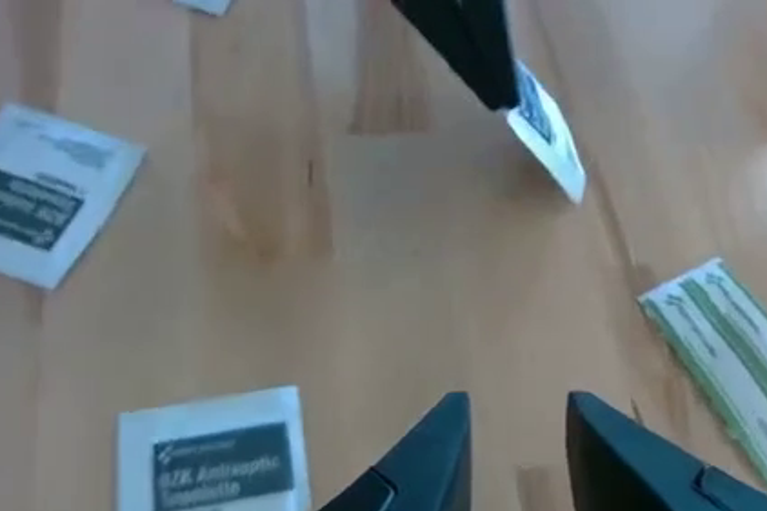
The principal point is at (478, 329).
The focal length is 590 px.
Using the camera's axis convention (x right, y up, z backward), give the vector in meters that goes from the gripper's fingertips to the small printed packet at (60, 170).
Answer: (-0.145, 0.068, -0.081)
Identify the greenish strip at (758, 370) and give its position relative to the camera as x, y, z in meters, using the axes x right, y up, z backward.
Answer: (0.098, -0.016, -0.203)
